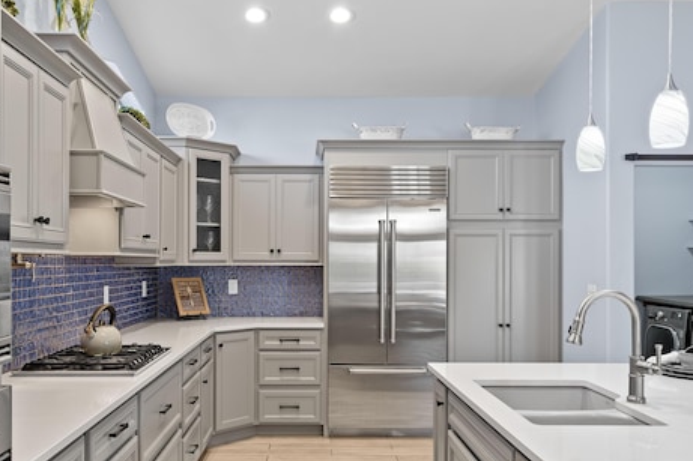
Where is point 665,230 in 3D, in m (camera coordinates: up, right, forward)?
(-0.01, 3.34, 6.30)

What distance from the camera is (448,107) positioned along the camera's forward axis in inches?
208

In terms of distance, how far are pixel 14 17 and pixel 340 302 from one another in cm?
303

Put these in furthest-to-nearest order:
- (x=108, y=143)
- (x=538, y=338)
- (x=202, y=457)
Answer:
(x=538, y=338), (x=202, y=457), (x=108, y=143)

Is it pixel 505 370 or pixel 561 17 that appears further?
pixel 561 17

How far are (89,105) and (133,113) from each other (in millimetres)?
872

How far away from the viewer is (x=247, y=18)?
4.05 m

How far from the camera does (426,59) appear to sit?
4.65 metres

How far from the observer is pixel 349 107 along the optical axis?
5.21 metres

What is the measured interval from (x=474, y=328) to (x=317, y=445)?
151cm

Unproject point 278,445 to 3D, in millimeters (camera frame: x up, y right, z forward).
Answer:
(-1622, -511, 4186)

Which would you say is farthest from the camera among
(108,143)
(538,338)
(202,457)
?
(538,338)

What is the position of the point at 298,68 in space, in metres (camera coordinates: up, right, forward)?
(1.31, -0.40, 4.71)

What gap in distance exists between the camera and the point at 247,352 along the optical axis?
14.2 ft

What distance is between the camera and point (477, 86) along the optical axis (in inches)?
201

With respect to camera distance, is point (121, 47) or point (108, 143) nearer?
point (108, 143)

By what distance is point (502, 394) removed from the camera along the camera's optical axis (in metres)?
2.36

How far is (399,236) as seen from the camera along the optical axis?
4.46 metres

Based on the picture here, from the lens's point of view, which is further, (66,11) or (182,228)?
(182,228)

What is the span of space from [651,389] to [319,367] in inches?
106

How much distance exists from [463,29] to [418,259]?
1706 mm

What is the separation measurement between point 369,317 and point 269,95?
2.18m

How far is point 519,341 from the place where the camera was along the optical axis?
179 inches
